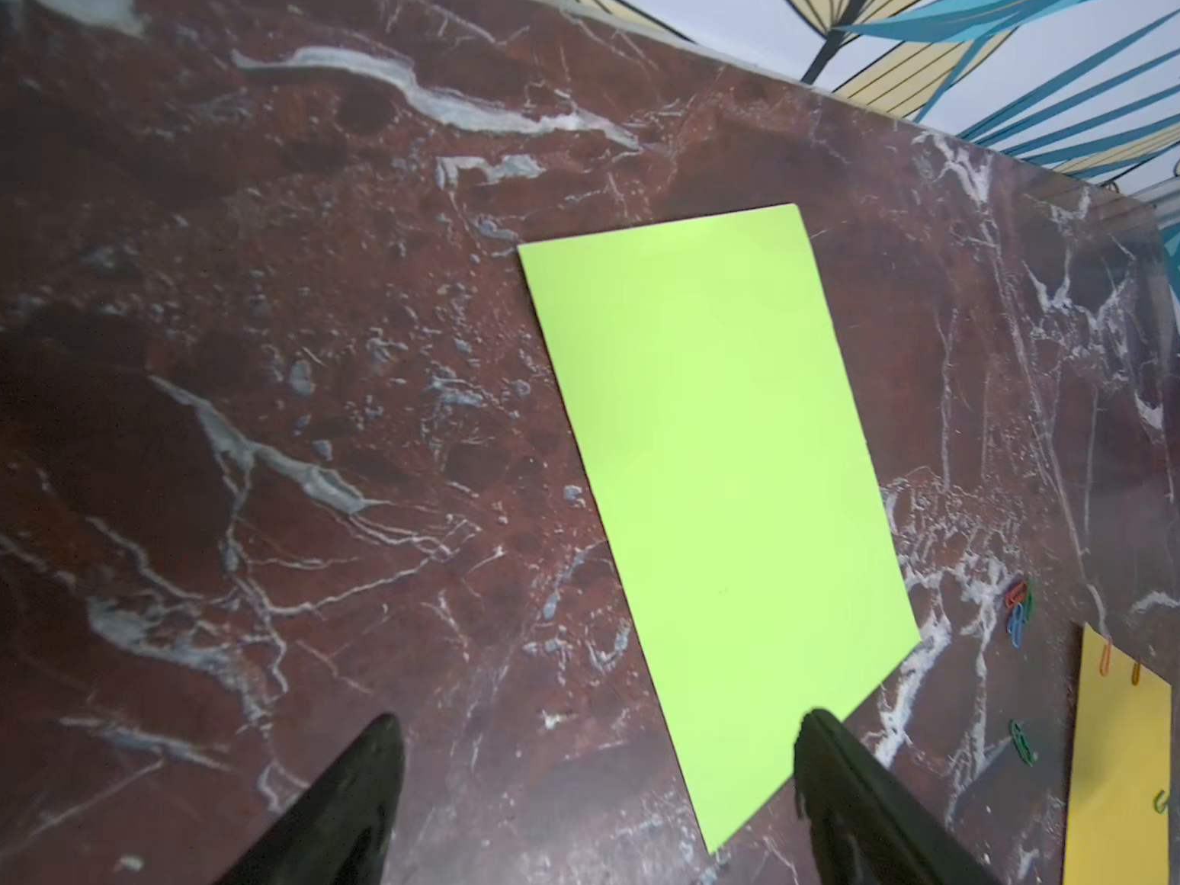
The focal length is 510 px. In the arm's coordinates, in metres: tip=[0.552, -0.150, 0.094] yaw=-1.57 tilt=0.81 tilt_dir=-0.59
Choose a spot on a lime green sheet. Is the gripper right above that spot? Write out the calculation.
Lime green sheet: at (710, 477)
Going straight down, the gripper lands at: (486, 657)
Gap right in the picture ~ 0.088 m
Gap up in the picture ~ 0.055 m
Picture right, in the arm's axes = (cos(yaw), sin(yaw)) = (cos(-1.57), sin(-1.57)) = (0.001, -1.000)
Picture up, in the arm's axes = (-sin(yaw), cos(yaw)) = (1.000, 0.001)
Move = gap right * picture right + gap up * picture up = 0.088 * (0.001, -1.000) + 0.055 * (1.000, 0.001) = (0.055, -0.088) m
Goal = tip + move = (0.552, -0.150) + (0.055, -0.088) = (0.607, -0.238) m
Distance to move = sqrt(0.055**2 + (-0.088)**2) = 0.104 m
Lined up (within 0.02 m)? 0.104 >= 0.02, so no
